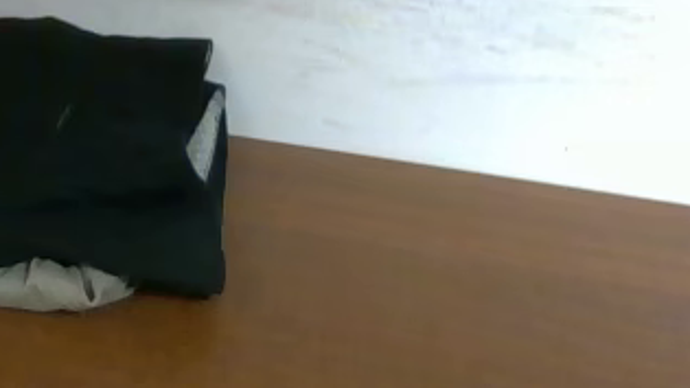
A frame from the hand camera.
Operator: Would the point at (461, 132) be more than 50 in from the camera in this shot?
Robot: no
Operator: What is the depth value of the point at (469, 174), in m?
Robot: 0.629 m
